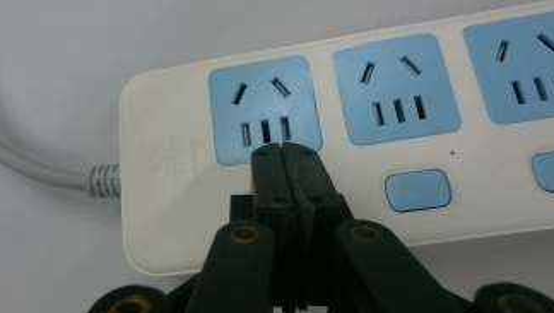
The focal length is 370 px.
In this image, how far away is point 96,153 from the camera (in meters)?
0.154

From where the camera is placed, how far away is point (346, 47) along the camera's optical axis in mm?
125

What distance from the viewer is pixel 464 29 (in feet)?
0.406

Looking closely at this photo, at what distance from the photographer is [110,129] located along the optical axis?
156mm

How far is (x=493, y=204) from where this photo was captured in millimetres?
111

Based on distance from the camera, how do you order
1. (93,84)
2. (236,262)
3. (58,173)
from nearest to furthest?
(236,262) < (58,173) < (93,84)

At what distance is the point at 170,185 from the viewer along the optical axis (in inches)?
4.64

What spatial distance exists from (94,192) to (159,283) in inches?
1.62

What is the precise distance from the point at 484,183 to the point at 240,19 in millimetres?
117

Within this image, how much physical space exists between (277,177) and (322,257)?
2.0 centimetres

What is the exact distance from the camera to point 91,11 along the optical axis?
17.1cm

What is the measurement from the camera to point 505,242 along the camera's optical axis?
0.449 feet

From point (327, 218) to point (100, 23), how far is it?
6.01 inches

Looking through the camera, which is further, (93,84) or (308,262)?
(93,84)

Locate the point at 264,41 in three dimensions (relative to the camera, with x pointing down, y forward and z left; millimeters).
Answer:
(-50, 162, 6)

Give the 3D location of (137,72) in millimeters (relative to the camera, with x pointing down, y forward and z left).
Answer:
(-38, 162, 63)

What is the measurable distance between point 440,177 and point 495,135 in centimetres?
2.1

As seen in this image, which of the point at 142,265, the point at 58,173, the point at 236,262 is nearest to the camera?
the point at 236,262

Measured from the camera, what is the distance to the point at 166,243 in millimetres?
114

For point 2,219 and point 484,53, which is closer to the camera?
point 484,53

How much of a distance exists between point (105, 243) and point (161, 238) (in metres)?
0.045

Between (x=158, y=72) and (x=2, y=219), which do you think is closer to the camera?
(x=158, y=72)

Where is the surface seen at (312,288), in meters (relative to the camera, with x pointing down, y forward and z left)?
(0.028, 0.079, -0.007)
